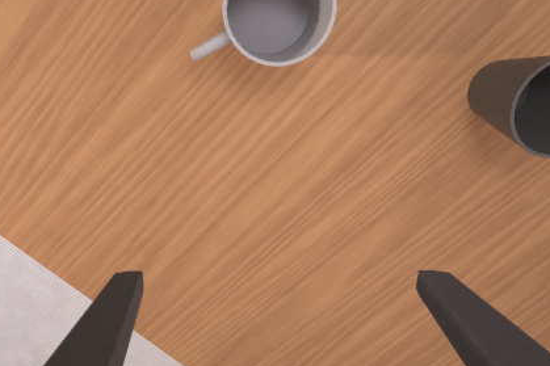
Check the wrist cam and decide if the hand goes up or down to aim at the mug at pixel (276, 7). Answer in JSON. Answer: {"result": "up"}
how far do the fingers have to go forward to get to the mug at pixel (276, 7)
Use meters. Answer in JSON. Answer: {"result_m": 0.308}
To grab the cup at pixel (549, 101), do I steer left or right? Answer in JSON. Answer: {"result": "right"}
